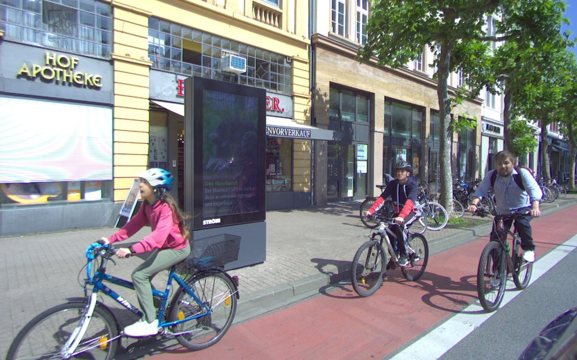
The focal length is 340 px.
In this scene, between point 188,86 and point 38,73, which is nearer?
point 188,86

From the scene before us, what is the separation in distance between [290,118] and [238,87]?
736 centimetres

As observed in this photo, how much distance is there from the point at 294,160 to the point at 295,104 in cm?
186

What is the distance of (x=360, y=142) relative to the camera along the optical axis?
15475mm

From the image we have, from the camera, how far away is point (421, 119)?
59.7 feet

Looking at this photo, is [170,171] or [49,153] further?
[49,153]

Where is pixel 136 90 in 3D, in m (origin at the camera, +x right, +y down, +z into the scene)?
(-3.70, -2.11, 8.06)

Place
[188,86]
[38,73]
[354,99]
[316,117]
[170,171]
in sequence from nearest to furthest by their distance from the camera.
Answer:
[170,171]
[188,86]
[38,73]
[316,117]
[354,99]

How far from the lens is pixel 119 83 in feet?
25.7

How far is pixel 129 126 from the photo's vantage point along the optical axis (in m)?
8.00

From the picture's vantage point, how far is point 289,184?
12.1m

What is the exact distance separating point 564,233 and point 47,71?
12409 millimetres

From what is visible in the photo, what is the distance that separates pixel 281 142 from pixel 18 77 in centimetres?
745

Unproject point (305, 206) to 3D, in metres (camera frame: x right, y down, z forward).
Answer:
(0.62, 0.91, 12.03)

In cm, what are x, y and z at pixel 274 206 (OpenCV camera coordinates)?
(-47, 85, 1116)

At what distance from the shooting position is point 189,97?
14.3 feet

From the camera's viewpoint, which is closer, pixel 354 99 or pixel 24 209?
pixel 24 209

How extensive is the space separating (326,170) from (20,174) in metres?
9.19

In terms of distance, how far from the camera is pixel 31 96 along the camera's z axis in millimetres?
6710

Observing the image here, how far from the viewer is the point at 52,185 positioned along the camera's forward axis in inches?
288

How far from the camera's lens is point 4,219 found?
6.42 m

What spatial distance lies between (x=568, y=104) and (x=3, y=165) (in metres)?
23.9

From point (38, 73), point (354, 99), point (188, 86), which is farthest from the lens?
point (354, 99)
